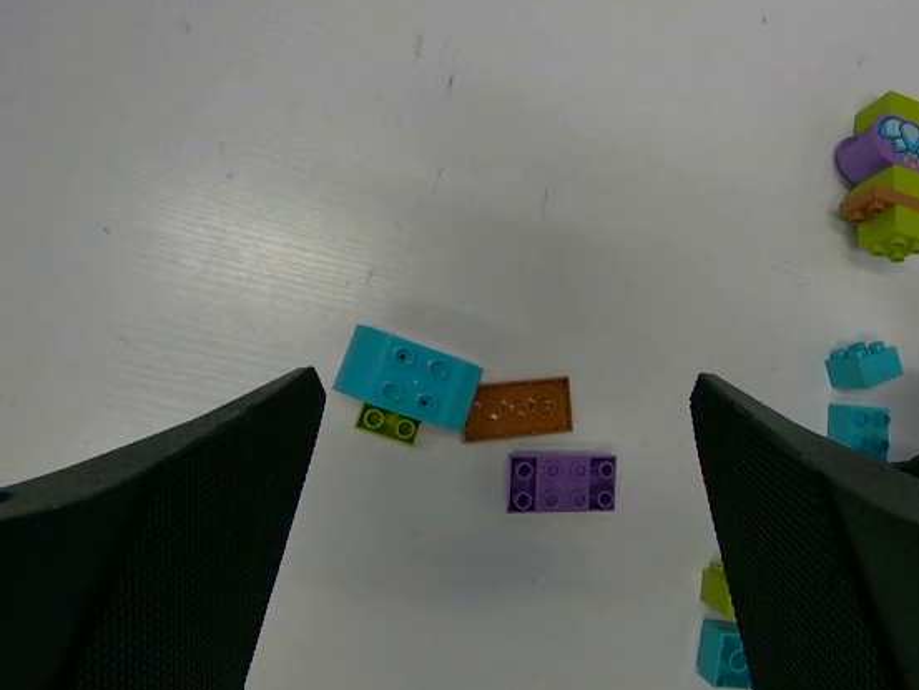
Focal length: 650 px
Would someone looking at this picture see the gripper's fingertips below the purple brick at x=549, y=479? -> no
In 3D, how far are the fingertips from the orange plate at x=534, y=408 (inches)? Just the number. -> 8.7
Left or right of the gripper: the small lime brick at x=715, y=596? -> right
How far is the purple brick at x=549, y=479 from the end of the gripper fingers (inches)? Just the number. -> 8.8
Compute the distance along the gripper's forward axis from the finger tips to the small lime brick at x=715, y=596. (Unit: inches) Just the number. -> 1.3
